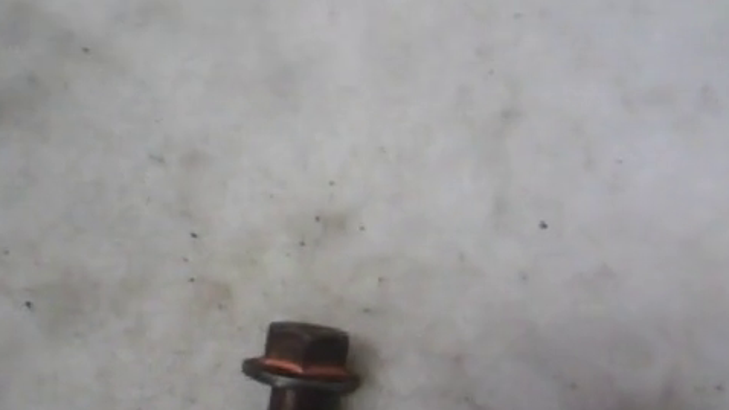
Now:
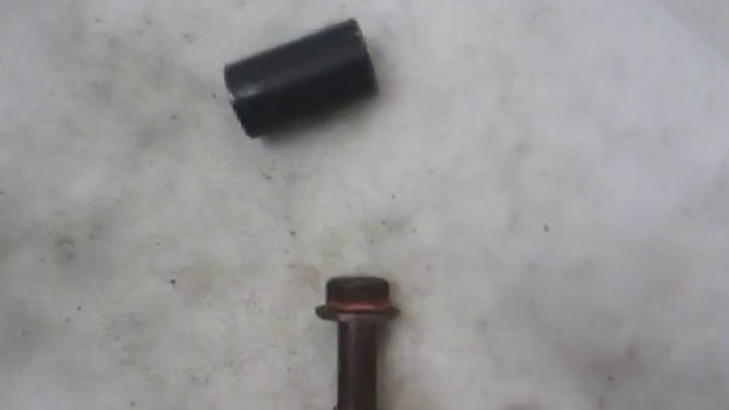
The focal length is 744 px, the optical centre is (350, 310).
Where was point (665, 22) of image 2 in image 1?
out of view
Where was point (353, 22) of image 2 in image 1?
out of view
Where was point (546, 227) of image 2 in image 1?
[543, 223]
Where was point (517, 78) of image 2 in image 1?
[498, 21]
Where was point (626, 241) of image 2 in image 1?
[654, 240]
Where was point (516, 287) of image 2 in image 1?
[502, 306]
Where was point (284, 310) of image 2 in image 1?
[182, 341]
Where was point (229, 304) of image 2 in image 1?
[106, 333]
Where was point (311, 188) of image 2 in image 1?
[220, 173]
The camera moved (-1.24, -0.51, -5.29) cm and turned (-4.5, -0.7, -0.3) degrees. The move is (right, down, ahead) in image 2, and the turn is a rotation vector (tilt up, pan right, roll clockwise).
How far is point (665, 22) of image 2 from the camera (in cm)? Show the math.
Same point in image 1: out of view, so can't triangulate
Estimated depth: about 17.7 cm
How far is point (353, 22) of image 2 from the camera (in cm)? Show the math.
Same point in image 1: out of view, so can't triangulate
Estimated depth: about 17.3 cm
